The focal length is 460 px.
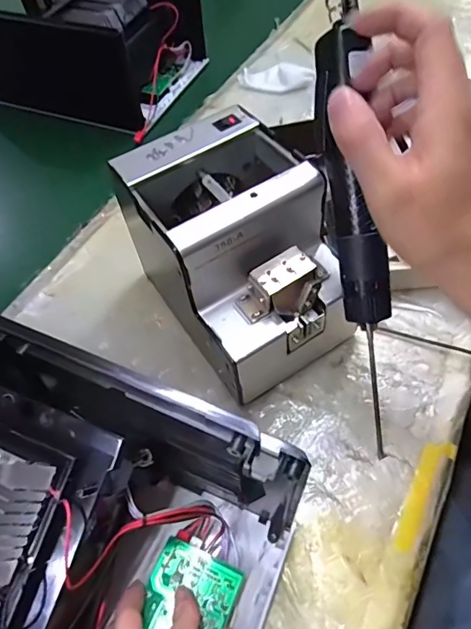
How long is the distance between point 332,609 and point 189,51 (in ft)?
2.382

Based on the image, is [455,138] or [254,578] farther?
[254,578]

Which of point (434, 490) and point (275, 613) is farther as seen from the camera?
point (434, 490)

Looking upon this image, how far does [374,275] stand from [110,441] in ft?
0.669

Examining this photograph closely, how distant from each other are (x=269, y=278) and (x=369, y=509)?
0.595ft

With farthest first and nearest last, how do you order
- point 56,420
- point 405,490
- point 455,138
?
point 405,490
point 56,420
point 455,138

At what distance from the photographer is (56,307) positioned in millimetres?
457

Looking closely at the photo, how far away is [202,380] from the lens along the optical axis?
15.77 inches

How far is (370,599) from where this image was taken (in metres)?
0.303

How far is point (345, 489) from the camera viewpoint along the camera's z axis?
1.126ft

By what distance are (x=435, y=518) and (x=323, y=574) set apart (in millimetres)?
92

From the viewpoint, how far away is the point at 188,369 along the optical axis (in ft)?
1.346

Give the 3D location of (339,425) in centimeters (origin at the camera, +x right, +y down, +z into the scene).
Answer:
(8.4, 9.0, 37.4)

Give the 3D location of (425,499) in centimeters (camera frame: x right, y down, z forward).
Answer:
(13.9, 13.5, 33.8)

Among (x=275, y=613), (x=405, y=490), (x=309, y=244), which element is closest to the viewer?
(x=275, y=613)

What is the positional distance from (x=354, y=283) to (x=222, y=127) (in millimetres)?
165

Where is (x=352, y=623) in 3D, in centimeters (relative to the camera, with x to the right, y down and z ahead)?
(7.5, 19.8, 29.7)

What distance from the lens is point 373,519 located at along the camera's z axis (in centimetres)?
33.0

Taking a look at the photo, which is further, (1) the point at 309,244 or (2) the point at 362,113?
(1) the point at 309,244

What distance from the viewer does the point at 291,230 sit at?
0.367 m

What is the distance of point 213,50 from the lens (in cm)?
165.7

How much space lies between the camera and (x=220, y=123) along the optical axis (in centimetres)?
37.4

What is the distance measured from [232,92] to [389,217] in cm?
48.0
